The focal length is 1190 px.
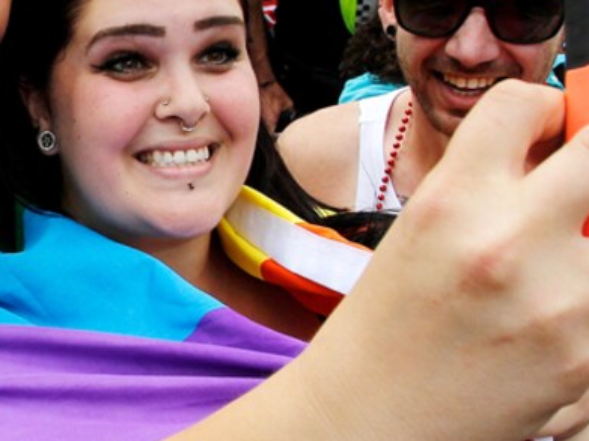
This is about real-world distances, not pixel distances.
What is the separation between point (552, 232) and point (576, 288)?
39 millimetres

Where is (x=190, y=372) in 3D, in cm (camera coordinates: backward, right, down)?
(-143, -13, 18)

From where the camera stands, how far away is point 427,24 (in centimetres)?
215

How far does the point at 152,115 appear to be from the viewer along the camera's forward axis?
165 centimetres

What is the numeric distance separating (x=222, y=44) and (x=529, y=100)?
104 centimetres

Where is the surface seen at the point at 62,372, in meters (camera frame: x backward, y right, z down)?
(-1.37, -0.27, 0.18)

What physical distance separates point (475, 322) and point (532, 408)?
0.25ft

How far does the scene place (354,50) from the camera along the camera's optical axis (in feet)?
10.4

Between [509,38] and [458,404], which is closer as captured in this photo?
[458,404]

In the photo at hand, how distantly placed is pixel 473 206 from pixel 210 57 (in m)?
1.06

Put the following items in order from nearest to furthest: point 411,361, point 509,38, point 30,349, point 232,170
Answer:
point 411,361
point 30,349
point 232,170
point 509,38

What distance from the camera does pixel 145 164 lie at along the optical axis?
5.46ft

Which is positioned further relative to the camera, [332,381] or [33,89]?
[33,89]

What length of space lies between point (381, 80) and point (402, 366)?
212cm

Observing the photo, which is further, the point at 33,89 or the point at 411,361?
the point at 33,89

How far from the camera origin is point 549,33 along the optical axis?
7.00 ft

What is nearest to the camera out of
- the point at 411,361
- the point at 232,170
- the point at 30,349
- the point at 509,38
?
the point at 411,361

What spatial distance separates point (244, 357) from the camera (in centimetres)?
145

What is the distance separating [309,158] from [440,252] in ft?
5.78

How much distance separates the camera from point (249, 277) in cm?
191

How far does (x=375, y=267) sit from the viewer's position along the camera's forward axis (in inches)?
30.8

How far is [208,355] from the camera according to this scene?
143cm

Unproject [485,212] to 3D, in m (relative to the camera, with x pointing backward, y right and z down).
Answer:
(-0.74, 0.11, 0.00)
